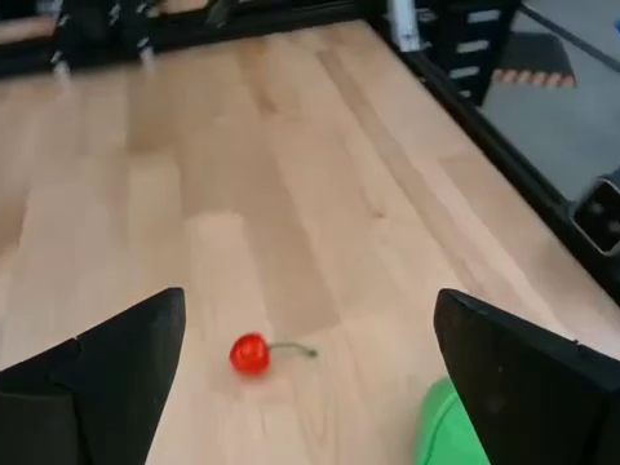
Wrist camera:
The surface at [389, 48] lies at roughly 53.7 centimetres from the camera.
Comparing how far the surface at [487, 209] and the surface at [239, 433] are from the camera, the farther is the surface at [487, 209].
The camera sees the surface at [34, 299] at a depth of 29.7 centimetres.
Looking at the surface at [200, 147] and the surface at [0, 328], the camera sits closer to the surface at [0, 328].
